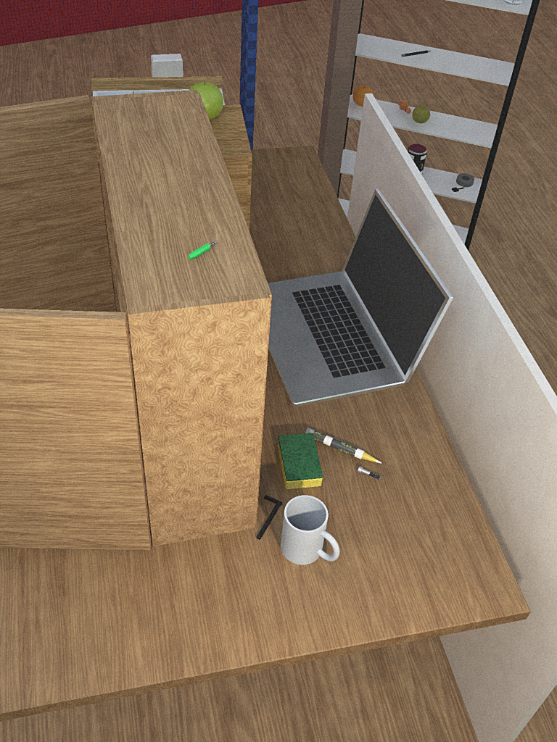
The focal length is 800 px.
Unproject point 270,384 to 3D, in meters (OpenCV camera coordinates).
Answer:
(-0.015, 0.026, 1.570)

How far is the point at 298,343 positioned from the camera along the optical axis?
163.8 centimetres

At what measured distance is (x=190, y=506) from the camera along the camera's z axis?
1.252 m

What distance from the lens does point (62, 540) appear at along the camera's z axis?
1.273 m

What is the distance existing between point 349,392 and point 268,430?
180 millimetres

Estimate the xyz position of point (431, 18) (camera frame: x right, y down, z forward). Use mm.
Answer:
(909, -2101, 4770)

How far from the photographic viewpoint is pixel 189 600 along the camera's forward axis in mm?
1245

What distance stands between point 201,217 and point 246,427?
301 millimetres

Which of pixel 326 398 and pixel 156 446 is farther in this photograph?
pixel 326 398

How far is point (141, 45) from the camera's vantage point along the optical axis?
14.141ft

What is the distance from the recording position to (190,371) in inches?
40.63

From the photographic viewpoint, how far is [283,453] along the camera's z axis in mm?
1415

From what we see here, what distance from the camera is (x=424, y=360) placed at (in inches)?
76.35

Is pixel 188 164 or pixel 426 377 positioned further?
pixel 426 377

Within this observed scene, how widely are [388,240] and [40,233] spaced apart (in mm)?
676

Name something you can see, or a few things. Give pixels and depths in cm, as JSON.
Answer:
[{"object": "hex key", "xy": [270, 515], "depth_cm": 135.3}, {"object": "sponge", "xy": [299, 461], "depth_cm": 140.6}]

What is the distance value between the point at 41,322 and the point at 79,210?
54.1 centimetres

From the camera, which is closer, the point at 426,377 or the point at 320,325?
the point at 320,325
